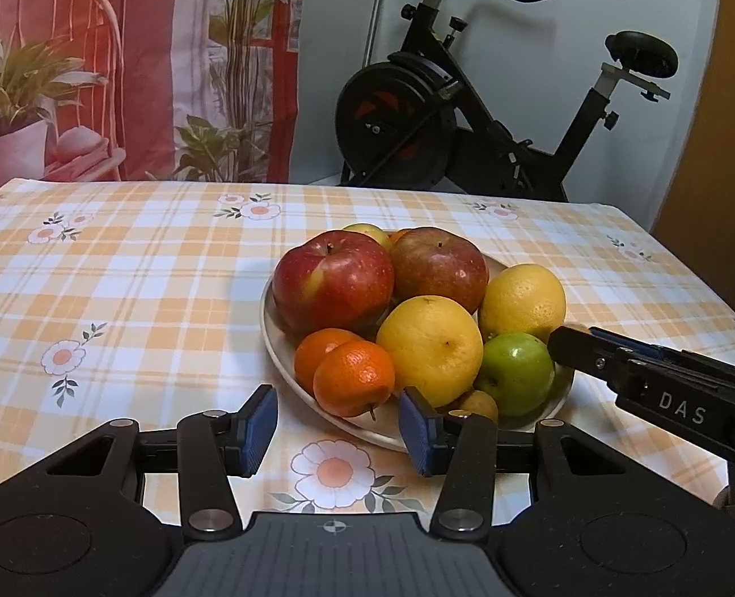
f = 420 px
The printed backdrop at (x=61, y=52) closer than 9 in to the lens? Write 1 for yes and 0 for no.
0
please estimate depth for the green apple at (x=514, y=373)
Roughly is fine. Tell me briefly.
Around 8 in.
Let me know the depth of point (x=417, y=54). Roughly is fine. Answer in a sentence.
I'd estimate 47 in.
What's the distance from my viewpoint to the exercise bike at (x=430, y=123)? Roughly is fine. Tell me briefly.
Approximately 49 in.
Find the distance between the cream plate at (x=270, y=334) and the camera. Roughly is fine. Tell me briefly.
About 9 in from the camera.
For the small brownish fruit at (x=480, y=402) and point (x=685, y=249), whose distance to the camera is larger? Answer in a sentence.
The more distant is point (x=685, y=249).
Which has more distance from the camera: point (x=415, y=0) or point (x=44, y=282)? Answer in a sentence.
The more distant is point (x=415, y=0).
